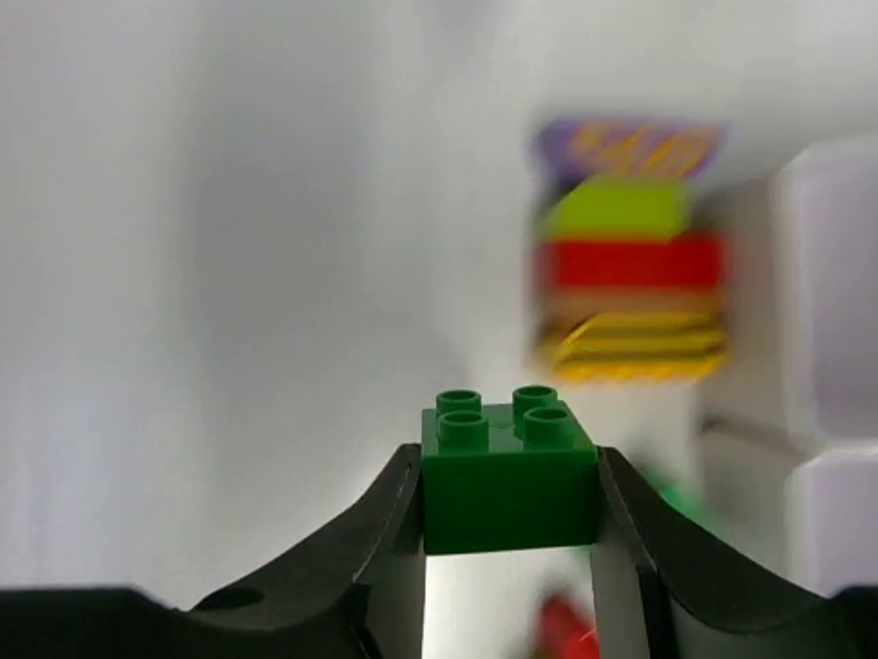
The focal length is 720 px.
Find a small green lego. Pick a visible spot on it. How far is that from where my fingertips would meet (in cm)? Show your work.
Where the fingertips would meet: at (512, 463), depth ≈ 14.9 cm
Small green lego: at (509, 469), depth ≈ 12.3 cm
Forward = object depth − fingertip depth = 12.3 − 14.9 = -2.6 cm
Right of the fingertips ≈ 0.0 cm
Down from the fingertips ≈ -0.3 cm
Distance = √(forward² + right² + down²) = √((-2.6)² + 0.0² + (-0.3)²) = 2.6 cm
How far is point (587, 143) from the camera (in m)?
0.242
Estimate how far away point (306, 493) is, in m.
0.254
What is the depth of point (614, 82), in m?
0.275
